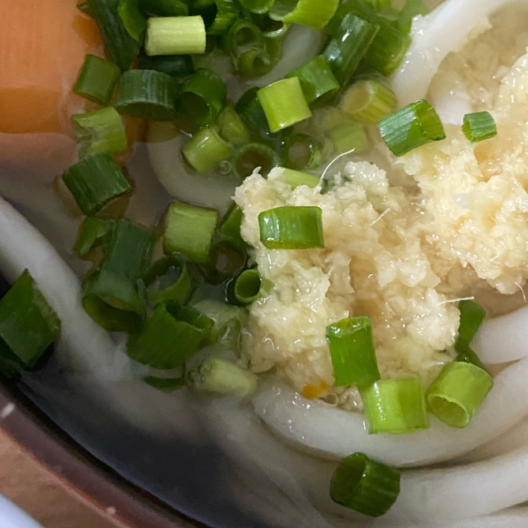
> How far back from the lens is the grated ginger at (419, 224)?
I'd estimate 20.8 cm.
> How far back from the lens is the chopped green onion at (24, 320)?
I'd estimate 20.2 cm.
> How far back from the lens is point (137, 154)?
I'd estimate 22.3 cm.
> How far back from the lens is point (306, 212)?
I'd estimate 19.8 cm.
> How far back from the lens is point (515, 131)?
I'd estimate 20.9 cm.
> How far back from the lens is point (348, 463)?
I'd estimate 20.0 cm.
